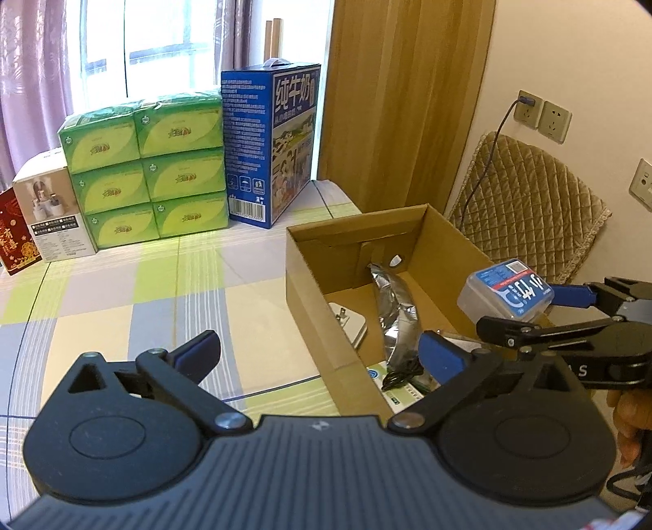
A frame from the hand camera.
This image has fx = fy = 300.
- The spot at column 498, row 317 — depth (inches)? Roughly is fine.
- The depth is 7 inches.
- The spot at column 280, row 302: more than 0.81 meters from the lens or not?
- no
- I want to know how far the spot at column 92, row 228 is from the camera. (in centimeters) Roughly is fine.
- Looks like 42 centimeters.
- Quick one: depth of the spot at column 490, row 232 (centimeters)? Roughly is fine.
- Its depth is about 74 centimeters.
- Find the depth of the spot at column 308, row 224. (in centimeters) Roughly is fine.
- It's 35 centimeters away.
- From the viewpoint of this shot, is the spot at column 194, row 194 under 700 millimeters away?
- yes
